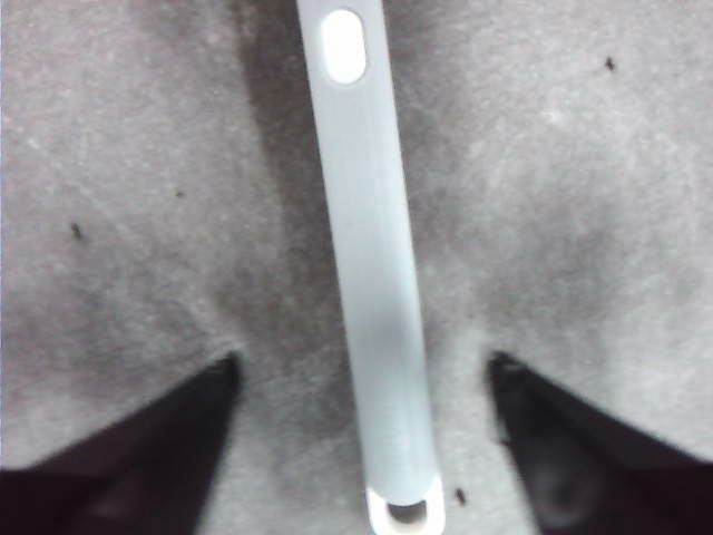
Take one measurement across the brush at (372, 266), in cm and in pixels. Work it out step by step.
Real span ≈ 1.9 cm
Endpoints: (337, 271), (414, 261)
Apparent span = √((414 − 337)² + (271 − 261)²) = 78 px
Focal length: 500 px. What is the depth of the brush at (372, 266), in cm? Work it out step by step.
Distance from the camera = focal length × real span / apparent span = 500 × 1.9 / 78 = 12.2 cm
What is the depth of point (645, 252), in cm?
13.6
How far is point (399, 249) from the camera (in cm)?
12.0
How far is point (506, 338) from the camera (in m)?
0.136
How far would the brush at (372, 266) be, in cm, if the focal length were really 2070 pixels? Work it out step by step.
Distance from the camera = focal length × real span / apparent span = 2070 × 1.9 / 78 = 50.4 cm
